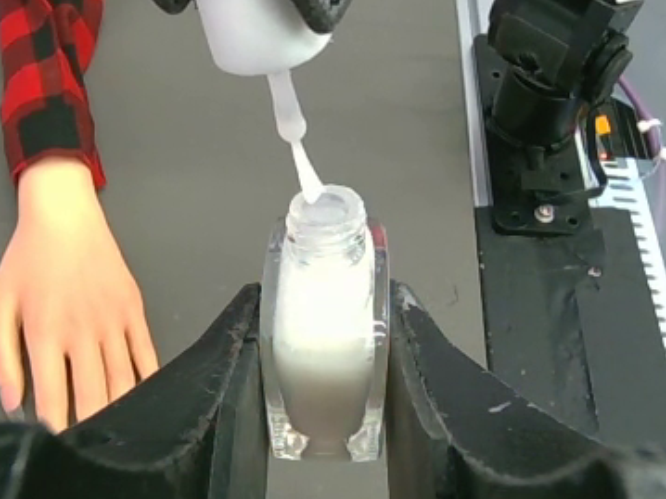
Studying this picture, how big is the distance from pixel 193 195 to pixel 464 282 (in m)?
0.194

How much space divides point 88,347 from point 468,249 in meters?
0.253

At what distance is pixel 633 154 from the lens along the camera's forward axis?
554 mm

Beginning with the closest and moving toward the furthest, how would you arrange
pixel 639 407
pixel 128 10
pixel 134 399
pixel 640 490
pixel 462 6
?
pixel 640 490, pixel 134 399, pixel 639 407, pixel 128 10, pixel 462 6

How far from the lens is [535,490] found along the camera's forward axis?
4.3 cm

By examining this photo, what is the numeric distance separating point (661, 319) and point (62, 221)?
0.385 metres

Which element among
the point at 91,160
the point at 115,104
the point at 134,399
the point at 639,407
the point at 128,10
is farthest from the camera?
the point at 128,10

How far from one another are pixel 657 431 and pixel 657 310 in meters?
0.084

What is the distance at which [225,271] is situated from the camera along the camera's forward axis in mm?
473

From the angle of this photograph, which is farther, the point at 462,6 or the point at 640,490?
the point at 462,6

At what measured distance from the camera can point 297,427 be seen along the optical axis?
12.2cm

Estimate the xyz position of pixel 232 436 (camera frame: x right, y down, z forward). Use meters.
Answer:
(-0.012, 0.022, 0.086)

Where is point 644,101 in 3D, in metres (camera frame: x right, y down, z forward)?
(0.255, -0.122, 0.588)

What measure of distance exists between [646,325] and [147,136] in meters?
0.367

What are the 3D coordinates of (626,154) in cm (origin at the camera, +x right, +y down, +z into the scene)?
(22.4, -7.3, 55.3)

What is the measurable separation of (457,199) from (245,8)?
44.9 centimetres

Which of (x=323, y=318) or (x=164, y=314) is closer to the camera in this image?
(x=323, y=318)

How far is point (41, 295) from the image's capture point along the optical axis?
41.5 cm

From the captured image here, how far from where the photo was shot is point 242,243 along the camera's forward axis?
1.590ft

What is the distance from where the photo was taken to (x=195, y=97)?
0.552 meters

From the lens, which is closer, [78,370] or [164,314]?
[78,370]

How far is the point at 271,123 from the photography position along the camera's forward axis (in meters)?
0.545

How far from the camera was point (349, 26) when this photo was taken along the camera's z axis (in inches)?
24.02
